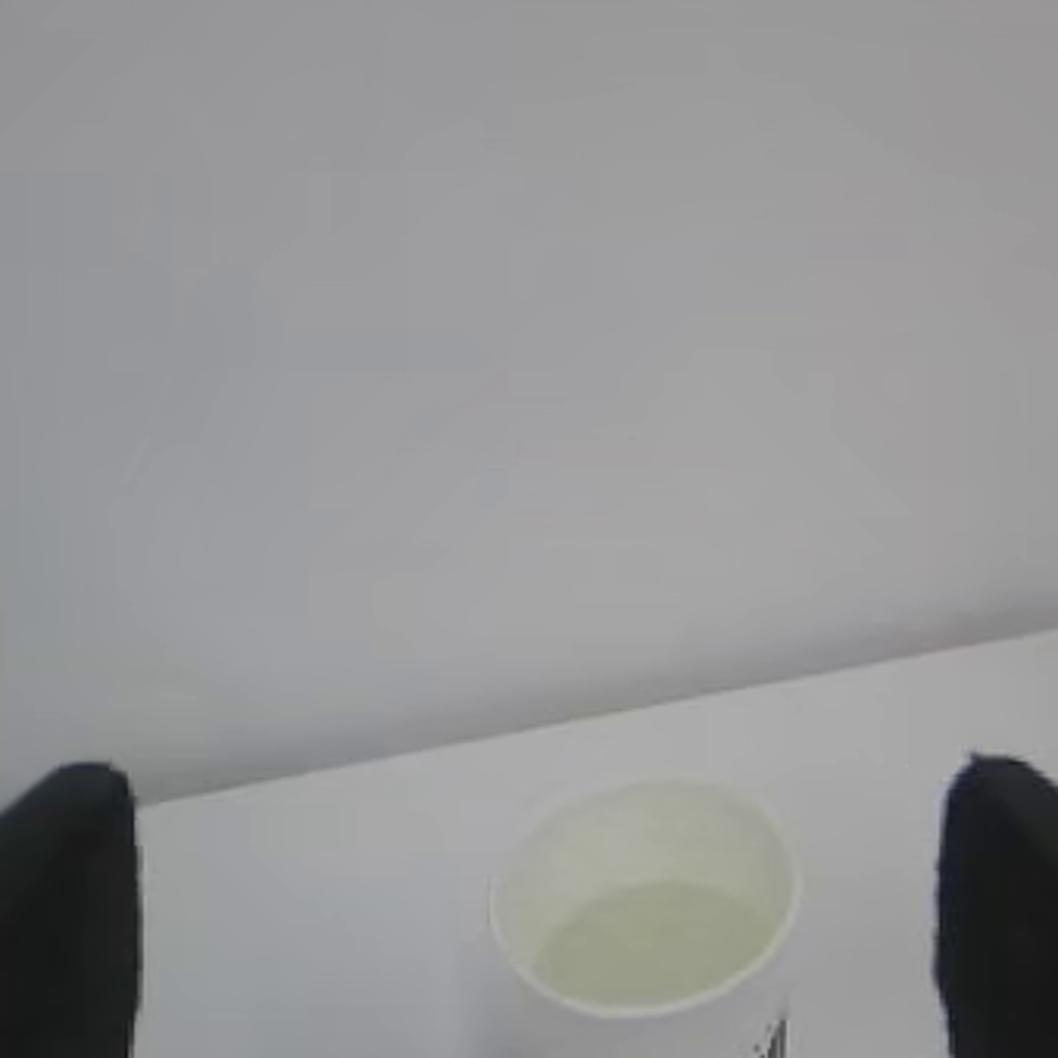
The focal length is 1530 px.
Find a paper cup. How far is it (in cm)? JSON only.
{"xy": [628, 981], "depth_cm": 42.9}
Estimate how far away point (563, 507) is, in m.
0.629
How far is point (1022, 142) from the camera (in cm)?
56.9
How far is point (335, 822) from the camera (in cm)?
63.1
